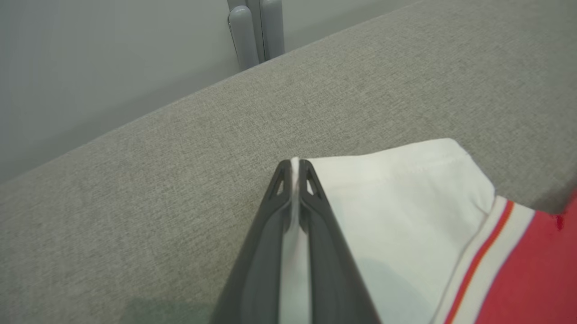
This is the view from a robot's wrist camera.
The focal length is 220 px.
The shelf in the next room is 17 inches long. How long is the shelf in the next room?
17 inches.
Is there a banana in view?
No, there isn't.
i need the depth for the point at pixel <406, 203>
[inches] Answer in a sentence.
I'd say 4.7 in.
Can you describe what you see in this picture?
My dark gripper jaws are at a piece of white fabric with red and white stripes and a red section, lying on a grey textured surface.
